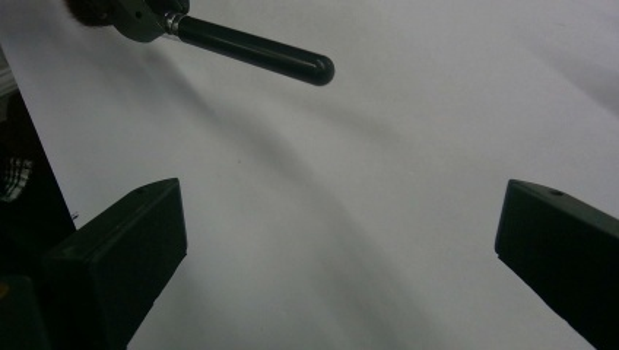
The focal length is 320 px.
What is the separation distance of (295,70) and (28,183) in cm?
25.4

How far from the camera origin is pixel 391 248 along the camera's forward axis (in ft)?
0.507

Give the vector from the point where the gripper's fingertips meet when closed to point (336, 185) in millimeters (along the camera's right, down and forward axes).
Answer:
(6, -1, 55)

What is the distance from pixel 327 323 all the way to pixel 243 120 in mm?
116

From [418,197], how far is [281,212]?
71 millimetres

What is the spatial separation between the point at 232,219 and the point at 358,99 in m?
0.099

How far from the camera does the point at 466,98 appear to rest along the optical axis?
0.189 metres

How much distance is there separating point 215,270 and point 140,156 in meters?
0.077

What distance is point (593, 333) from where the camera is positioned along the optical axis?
67 millimetres

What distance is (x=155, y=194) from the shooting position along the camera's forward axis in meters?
0.079

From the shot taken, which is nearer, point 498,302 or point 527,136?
point 498,302

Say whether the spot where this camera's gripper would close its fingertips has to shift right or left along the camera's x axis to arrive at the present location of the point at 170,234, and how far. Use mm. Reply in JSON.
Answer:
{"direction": "left", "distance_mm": 45}

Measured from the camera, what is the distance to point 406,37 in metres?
0.208

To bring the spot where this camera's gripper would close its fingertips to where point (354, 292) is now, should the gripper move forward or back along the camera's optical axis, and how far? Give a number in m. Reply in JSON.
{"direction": "forward", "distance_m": 0.035}

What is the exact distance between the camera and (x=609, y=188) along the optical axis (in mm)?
166

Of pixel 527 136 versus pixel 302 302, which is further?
pixel 527 136

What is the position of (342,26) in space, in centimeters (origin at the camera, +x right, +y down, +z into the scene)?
(2.2, -9.9, 21.1)

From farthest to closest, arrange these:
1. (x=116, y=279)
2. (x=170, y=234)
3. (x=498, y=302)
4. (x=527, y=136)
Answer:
(x=527, y=136) > (x=498, y=302) > (x=170, y=234) > (x=116, y=279)

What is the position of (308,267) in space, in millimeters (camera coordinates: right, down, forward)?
(0, 44, 152)

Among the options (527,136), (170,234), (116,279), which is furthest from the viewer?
(527,136)

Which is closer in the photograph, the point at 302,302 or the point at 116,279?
the point at 116,279

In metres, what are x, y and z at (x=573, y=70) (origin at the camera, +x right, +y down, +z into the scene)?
(0.164, -0.065, 0.196)

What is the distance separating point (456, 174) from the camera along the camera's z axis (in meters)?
0.169

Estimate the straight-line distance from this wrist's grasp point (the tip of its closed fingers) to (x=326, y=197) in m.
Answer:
0.053

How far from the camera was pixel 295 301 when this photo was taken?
146mm

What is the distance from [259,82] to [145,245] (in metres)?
0.142

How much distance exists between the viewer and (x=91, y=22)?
17.0cm
